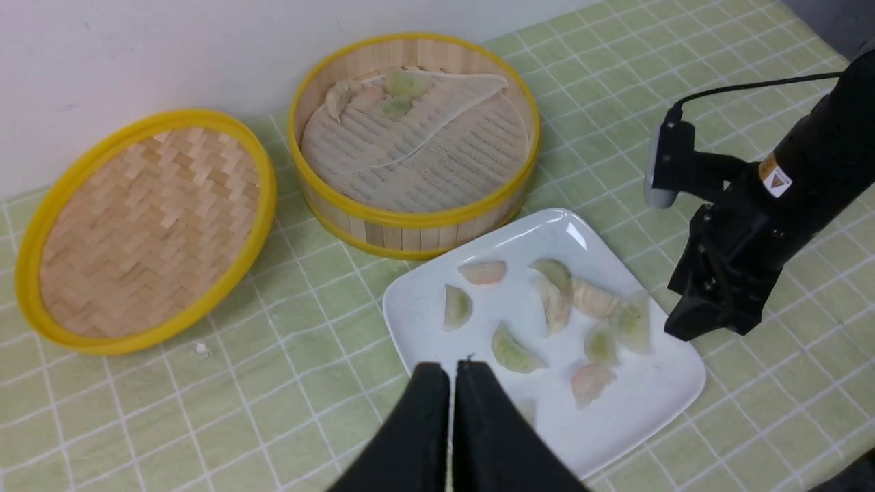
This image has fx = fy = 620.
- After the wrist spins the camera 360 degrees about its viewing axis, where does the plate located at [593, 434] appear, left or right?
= right
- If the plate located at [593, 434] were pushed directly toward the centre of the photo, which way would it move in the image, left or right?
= left
